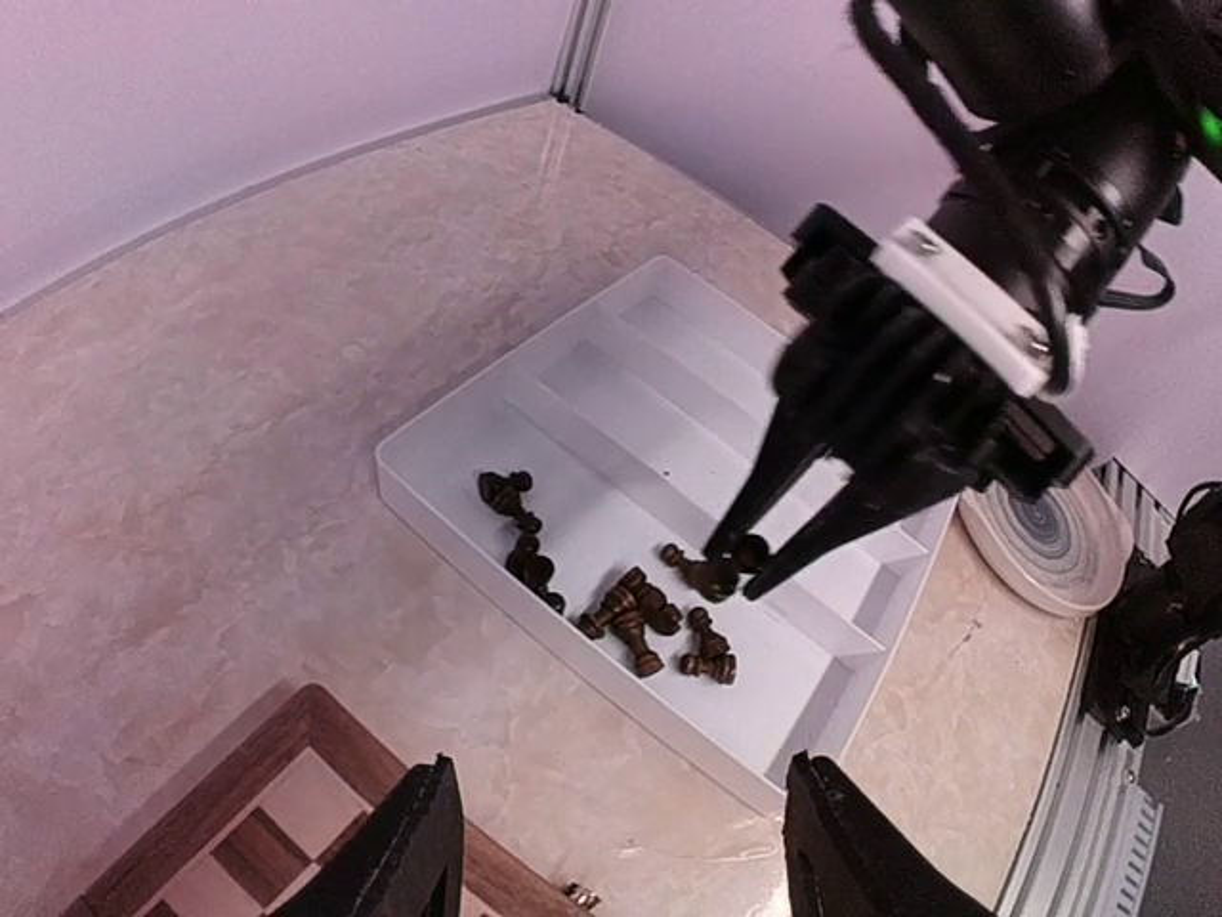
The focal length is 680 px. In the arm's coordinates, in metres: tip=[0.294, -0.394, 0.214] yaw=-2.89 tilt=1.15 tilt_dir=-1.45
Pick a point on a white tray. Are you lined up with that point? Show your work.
White tray: at (634, 405)
Going straight down, the gripper lands at: (504, 867)
Offset right in the picture ≈ 0.066 m
Offset up in the picture ≈ 0.268 m
Picture right, in the arm's axes = (cos(yaw), sin(yaw)) = (cos(-2.89), sin(-2.89)) = (-0.969, -0.249)
Picture up, in the arm's axes = (-sin(yaw), cos(yaw)) = (0.249, -0.969)
Move = offset right × picture right + offset up × picture up = 0.066 × (-0.969, -0.249) + 0.268 × (0.249, -0.969) = (0.003, -0.276) m
New position = tip + move = (0.294, -0.394) + (0.003, -0.276) = (0.297, -0.670) m
Length of the move = √(0.003² + (-0.276)²) = 0.276 m
Lined up (within 0.02 m)? 0.276 ≥ 0.02, so no
